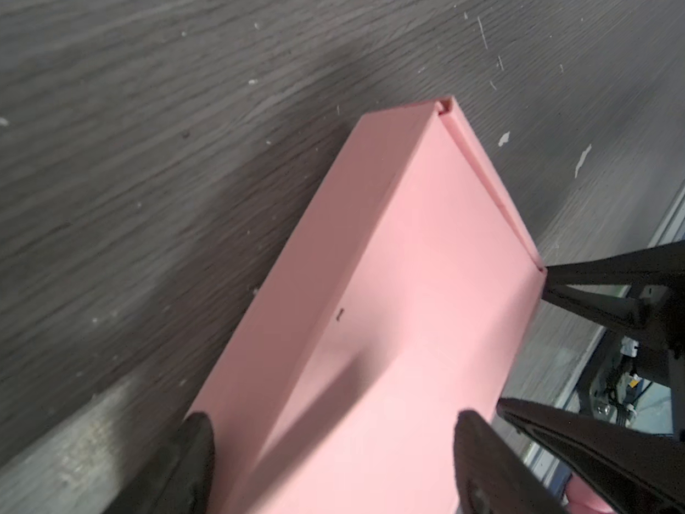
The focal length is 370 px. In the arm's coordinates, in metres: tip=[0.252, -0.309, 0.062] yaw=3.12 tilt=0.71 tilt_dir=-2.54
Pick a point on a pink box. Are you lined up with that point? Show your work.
Pink box: at (377, 339)
Spot straight below the gripper: (316, 427)
Gap right in the picture ≈ 0.022 m
Gap up in the picture ≈ 0.018 m
Picture right, in the arm's axes = (cos(yaw), sin(yaw)) = (cos(3.12), sin(3.12)) = (-1.000, 0.022)
Picture up, in the arm's axes = (-sin(yaw), cos(yaw)) = (-0.022, -1.000)
Move = gap right × picture right + gap up × picture up = 0.022 × (-1.000, 0.022) + 0.018 × (-0.022, -1.000) = (-0.022, -0.018) m
Goal = tip + move = (0.252, -0.309) + (-0.022, -0.018) = (0.230, -0.327) m
Distance to move = √((-0.022)² + (-0.018)²) = 0.028 m
Lined up (within 0.02 m)? 0.028 ≥ 0.02, so no
